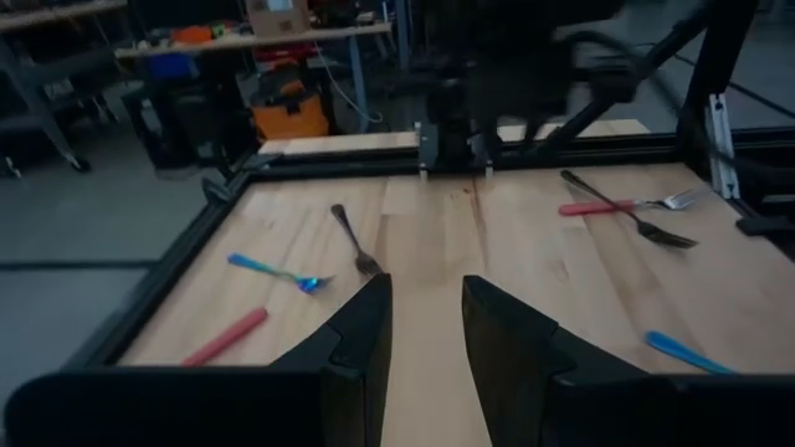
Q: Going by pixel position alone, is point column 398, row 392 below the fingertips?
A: Yes.
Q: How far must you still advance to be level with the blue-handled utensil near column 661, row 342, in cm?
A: To be level with the blue-handled utensil near column 661, row 342, the gripper must still advance 21.6 centimetres.
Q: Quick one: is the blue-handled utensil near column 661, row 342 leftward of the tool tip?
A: No
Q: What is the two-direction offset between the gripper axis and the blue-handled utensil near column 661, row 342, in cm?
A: The alignment correction needed for the blue-handled utensil near column 661, row 342 in the end effector's frame is 23.2 centimetres right and 17.1 centimetres down.
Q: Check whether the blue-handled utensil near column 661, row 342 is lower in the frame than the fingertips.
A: Yes.
